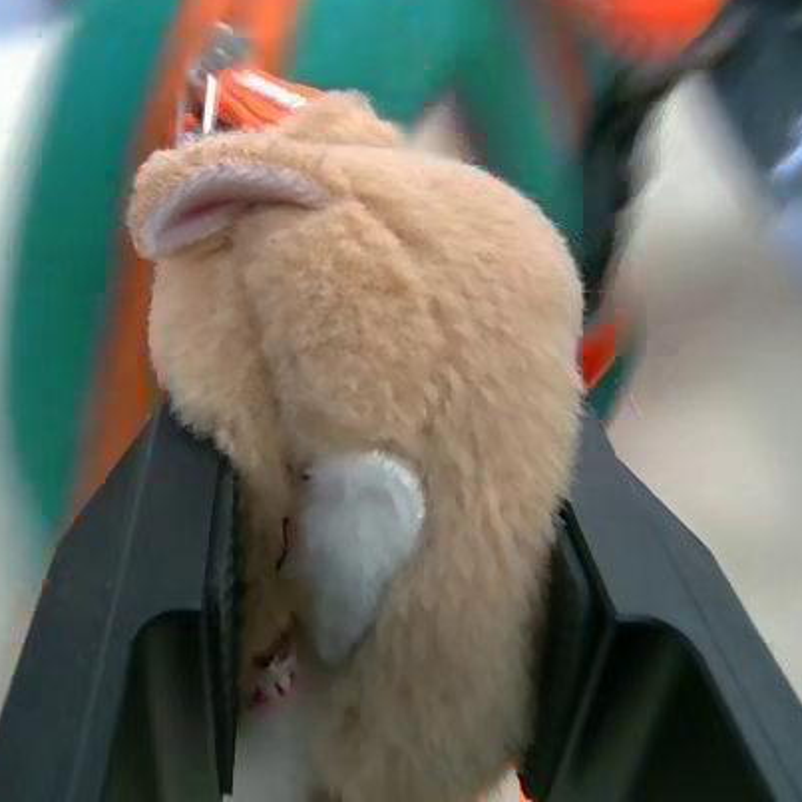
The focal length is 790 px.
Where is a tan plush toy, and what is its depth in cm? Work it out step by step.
Location: (365, 313)
Endpoints: (241, 491), (580, 398)
Size in the image = √((580 − 241)² + (491 − 398)²) = 352 px
True size ≈ 3.1 cm
Distance = focal length × true size / size in the image = 790 × 3.1 / 352 = 7.0 cm
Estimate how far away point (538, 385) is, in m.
0.066
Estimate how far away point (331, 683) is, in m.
0.066
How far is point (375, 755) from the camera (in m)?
0.065
